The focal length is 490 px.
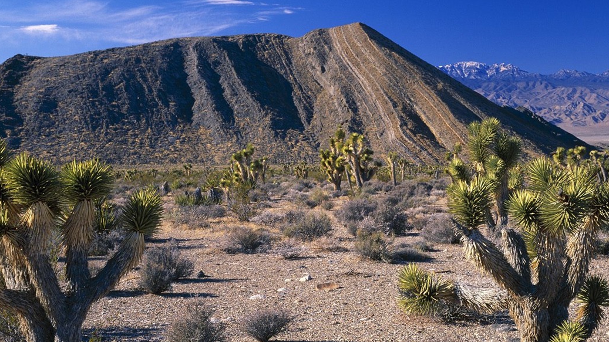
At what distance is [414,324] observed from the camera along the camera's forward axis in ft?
25.4

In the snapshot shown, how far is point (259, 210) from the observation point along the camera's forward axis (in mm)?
22235

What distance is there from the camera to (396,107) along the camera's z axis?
72.0 meters

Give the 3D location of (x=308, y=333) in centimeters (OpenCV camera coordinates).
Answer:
(5, 250, 753)

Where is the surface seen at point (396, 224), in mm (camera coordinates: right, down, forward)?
(3093, 1829, 16672)

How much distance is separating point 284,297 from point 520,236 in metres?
4.93

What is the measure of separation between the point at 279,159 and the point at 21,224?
61.9 m

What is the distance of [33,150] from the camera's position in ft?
199

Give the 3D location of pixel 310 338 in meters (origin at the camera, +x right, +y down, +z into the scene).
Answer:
(0.08, 2.51, 7.34)

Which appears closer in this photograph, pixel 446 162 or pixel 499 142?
pixel 499 142

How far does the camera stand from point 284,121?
75.7m

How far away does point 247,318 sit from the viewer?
24.2 ft

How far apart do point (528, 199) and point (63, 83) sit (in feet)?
271

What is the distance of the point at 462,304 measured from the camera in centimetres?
629

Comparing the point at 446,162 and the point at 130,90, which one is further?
the point at 130,90

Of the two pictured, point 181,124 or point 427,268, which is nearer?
point 427,268

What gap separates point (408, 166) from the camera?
5397cm

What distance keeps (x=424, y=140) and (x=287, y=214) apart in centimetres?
4947

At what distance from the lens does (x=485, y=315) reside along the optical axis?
315 inches

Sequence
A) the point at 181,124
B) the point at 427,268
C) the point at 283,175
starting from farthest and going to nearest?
the point at 181,124 → the point at 283,175 → the point at 427,268

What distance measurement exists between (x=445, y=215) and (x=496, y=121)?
9.25 metres

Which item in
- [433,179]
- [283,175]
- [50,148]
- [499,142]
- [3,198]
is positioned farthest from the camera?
[50,148]

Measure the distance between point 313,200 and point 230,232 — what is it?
1013cm
